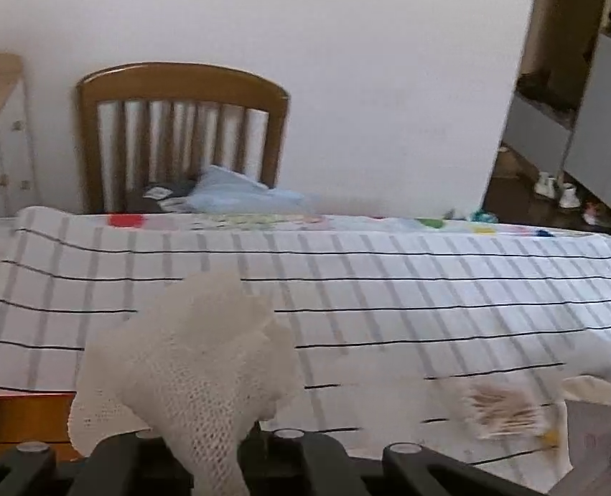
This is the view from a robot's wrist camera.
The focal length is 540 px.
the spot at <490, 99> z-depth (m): 1.43
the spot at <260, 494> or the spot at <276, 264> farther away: spot at <276, 264>
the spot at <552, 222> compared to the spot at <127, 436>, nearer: spot at <127, 436>
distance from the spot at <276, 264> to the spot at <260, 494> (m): 0.47
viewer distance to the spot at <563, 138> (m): 2.66
